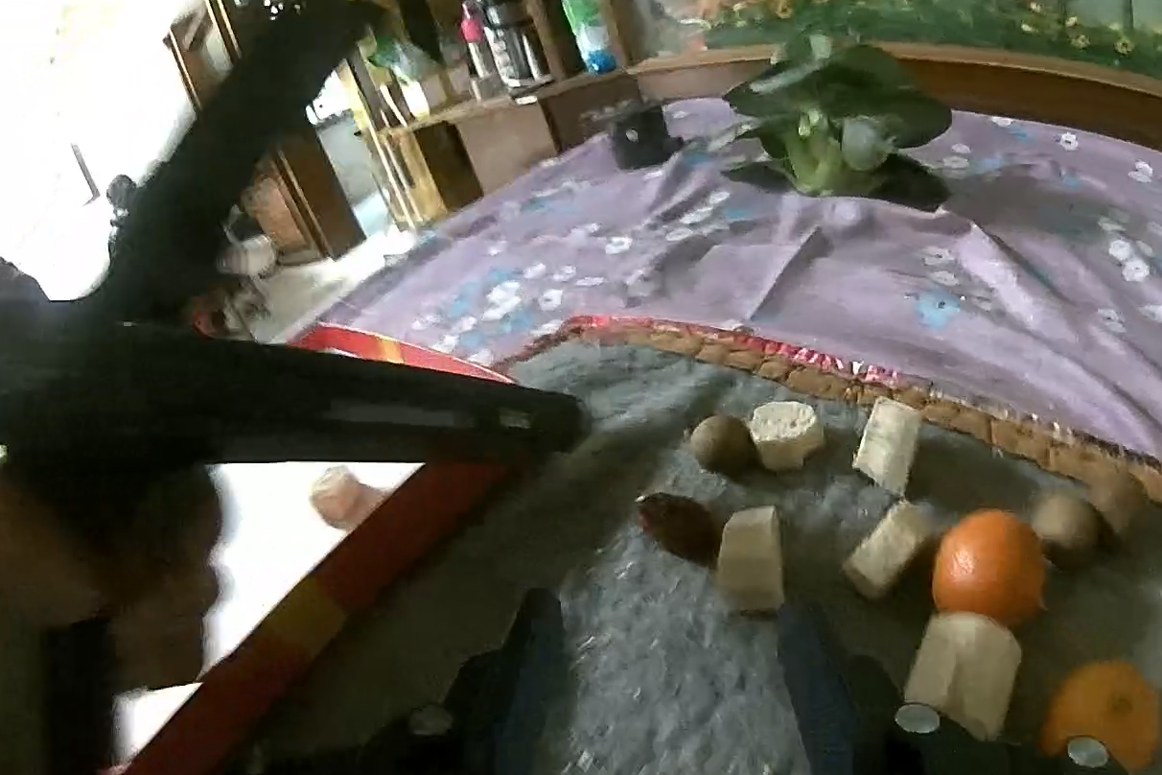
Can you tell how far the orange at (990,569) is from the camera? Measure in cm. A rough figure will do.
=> about 13 centimetres
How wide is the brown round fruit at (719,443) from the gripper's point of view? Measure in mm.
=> about 21 millimetres
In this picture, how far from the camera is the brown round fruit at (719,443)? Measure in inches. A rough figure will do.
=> about 8 inches
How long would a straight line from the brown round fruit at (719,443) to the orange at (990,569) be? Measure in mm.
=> about 102 millimetres
